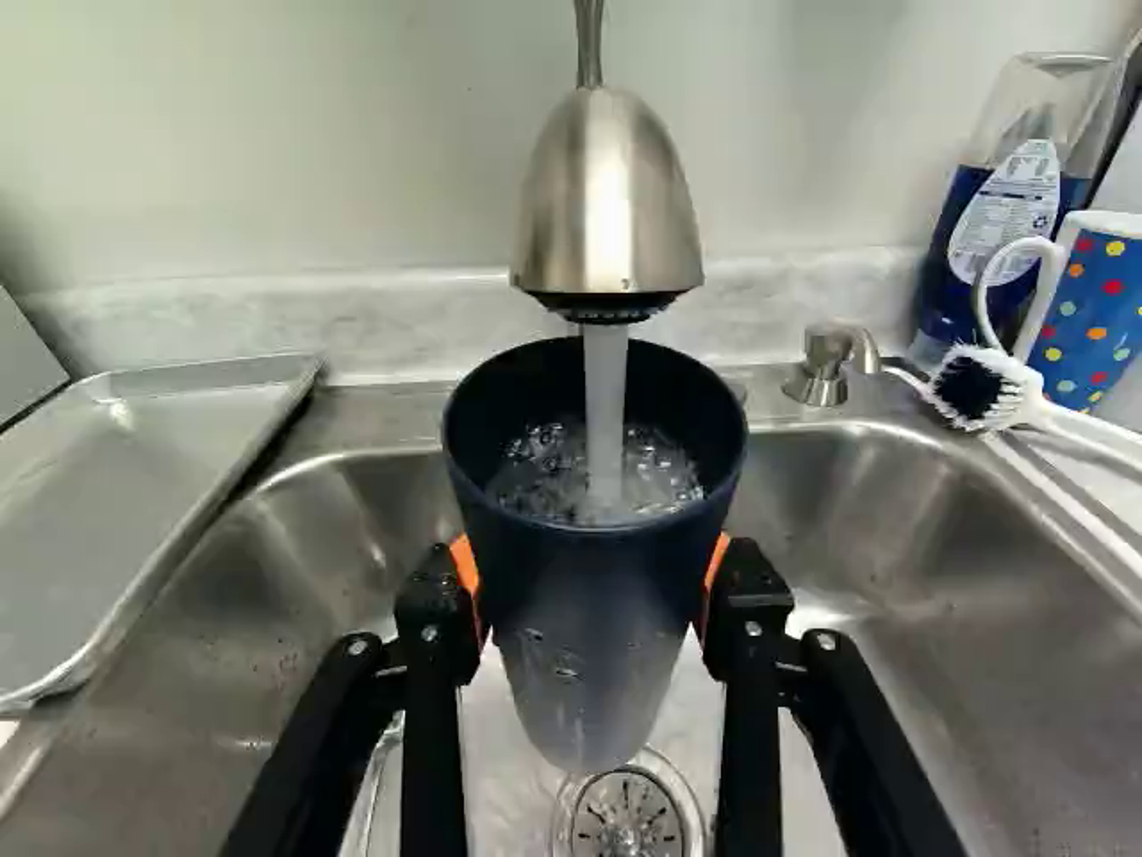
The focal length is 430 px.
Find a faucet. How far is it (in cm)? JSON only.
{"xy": [818, 382], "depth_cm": 36.8}
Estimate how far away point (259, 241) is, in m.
0.382
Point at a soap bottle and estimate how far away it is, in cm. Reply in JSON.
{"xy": [1037, 143], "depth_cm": 29.7}
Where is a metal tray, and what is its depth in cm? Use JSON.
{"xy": [116, 474], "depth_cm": 32.3}
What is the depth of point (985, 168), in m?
0.325
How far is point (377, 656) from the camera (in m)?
0.120
